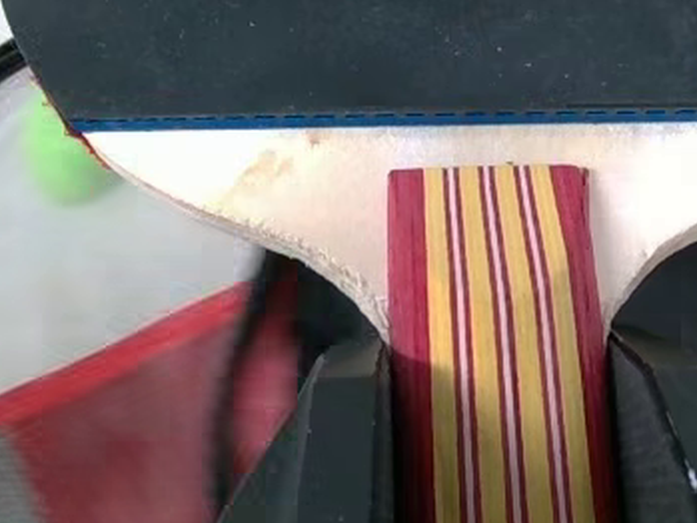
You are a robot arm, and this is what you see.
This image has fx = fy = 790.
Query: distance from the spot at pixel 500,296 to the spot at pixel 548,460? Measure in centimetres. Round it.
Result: 2 centimetres
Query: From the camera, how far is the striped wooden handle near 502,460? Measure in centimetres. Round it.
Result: 8 centimetres
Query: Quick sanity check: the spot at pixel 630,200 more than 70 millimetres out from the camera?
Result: yes
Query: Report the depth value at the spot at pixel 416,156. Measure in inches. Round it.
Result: 4 inches
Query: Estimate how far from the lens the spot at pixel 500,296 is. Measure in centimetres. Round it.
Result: 9 centimetres
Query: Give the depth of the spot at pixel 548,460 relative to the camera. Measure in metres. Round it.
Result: 0.08 metres
